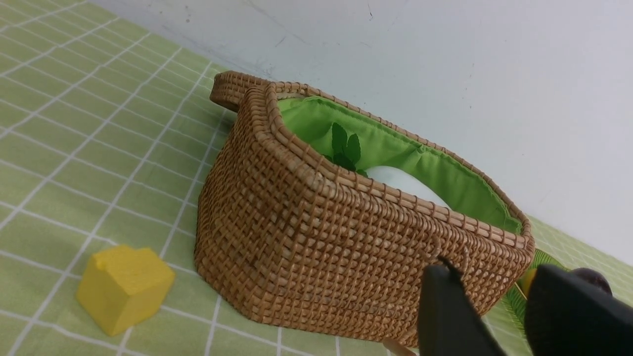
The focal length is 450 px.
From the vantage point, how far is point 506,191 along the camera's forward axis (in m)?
0.836

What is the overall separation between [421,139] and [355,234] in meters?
0.193

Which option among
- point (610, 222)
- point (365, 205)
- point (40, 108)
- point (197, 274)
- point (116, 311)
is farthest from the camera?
point (610, 222)

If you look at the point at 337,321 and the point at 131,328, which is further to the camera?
the point at 337,321

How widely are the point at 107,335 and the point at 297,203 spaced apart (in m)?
0.128

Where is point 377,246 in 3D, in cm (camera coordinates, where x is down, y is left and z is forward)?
(4.2, -3.8, 29.9)

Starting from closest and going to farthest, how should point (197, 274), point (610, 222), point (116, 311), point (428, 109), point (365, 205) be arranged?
point (116, 311) → point (365, 205) → point (197, 274) → point (428, 109) → point (610, 222)

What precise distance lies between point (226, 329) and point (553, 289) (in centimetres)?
23.5

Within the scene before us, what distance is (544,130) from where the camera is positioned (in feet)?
2.541

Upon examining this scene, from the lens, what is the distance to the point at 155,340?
26.2 centimetres

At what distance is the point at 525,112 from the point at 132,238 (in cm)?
66.9

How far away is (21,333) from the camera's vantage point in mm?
224

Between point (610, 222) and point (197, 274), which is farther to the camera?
point (610, 222)

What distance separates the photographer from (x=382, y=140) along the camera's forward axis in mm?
430

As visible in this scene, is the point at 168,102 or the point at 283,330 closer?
the point at 283,330

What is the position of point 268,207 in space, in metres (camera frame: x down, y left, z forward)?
(0.016, 0.033, 0.286)

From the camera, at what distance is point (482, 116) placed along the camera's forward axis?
758 millimetres

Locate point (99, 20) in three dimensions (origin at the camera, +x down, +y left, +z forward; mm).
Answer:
(-214, 290, 590)

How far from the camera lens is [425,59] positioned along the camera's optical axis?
2.312 feet

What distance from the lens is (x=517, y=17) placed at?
2.217 feet

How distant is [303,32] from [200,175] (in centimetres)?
34.9

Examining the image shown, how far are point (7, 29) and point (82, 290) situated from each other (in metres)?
0.351

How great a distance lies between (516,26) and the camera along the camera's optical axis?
68.3 cm
